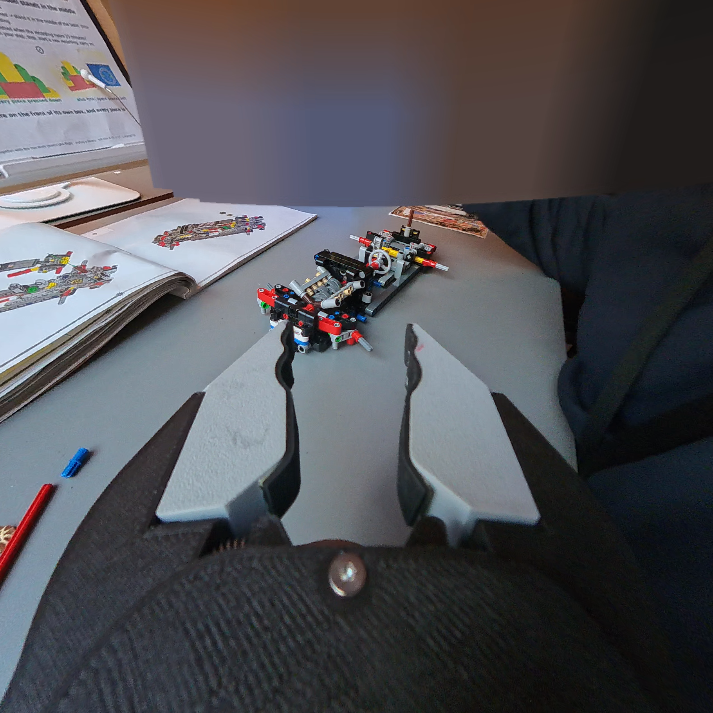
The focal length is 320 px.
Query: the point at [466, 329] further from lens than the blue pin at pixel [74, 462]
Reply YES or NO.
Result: YES
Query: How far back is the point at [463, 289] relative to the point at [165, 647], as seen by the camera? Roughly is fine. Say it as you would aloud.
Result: three hundred twenty-five millimetres
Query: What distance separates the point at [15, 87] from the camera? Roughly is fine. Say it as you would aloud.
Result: three hundred twenty-two millimetres
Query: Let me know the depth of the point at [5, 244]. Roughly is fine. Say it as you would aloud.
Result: two hundred eighty-five millimetres
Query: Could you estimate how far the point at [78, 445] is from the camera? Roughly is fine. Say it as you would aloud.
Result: one hundred eighty-four millimetres
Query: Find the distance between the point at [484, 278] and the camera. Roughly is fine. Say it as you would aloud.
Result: three hundred ninety-five millimetres
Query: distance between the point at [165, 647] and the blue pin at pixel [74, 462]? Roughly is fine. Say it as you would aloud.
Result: one hundred eighty-four millimetres
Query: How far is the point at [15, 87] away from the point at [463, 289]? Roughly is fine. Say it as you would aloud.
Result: five hundred twenty-seven millimetres
